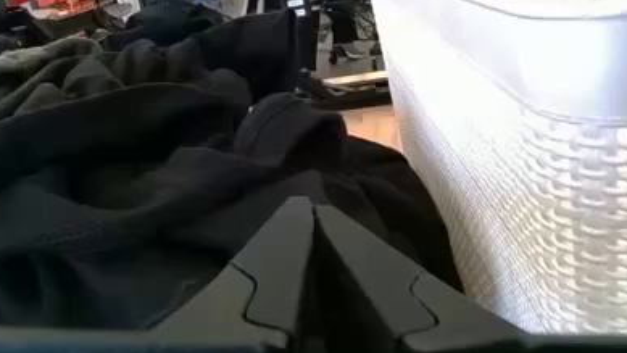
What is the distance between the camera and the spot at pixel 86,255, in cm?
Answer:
17.4 centimeters
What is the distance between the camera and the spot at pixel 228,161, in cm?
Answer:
20.0 centimeters
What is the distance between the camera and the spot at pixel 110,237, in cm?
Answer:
17.4 centimeters
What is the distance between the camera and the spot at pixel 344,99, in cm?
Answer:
79.2 centimeters
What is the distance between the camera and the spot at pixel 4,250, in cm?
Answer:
17.0 centimeters
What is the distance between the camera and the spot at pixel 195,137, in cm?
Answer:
24.1 centimeters
